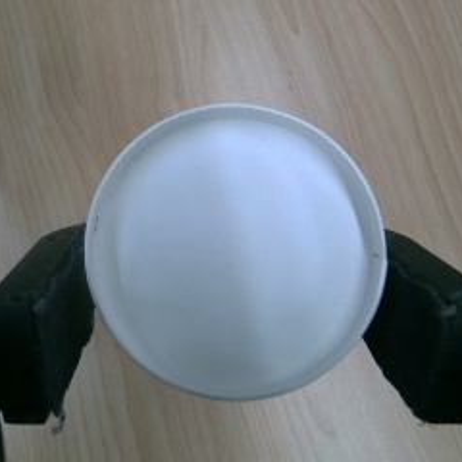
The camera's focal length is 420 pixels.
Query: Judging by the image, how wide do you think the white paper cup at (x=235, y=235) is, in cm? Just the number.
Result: 5.7
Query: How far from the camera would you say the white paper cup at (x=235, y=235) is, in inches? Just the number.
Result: 3.3
